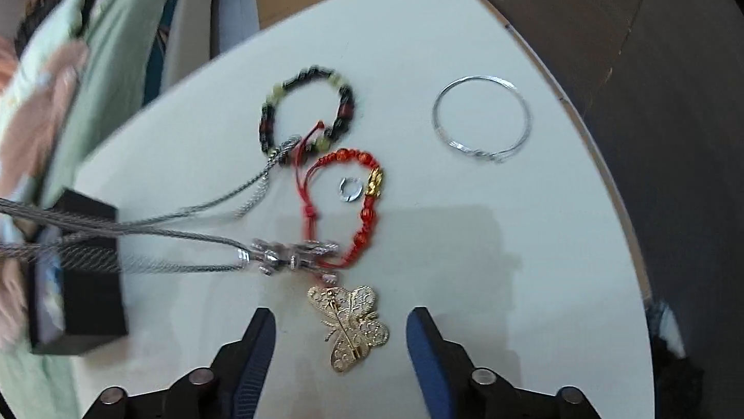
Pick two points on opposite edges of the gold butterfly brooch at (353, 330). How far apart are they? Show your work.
Real span ≈ 3.6 cm
Edge pixels: (339, 287), (363, 358)
Span in pixels = sqrt((363 - 339)^2 + (358 - 287)^2) = 75 px
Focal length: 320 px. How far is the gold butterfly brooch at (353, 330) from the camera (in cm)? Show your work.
Depth = focal length * real span / span in pixels = 320 * 3.6 / 75 = 15.4 cm
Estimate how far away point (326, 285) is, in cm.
15.3
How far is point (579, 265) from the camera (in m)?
0.11
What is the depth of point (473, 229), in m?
0.13
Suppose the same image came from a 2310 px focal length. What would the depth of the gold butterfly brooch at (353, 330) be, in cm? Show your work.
Depth = focal length * real span / span in pixels = 2310 * 3.6 / 75 = 110.9 cm
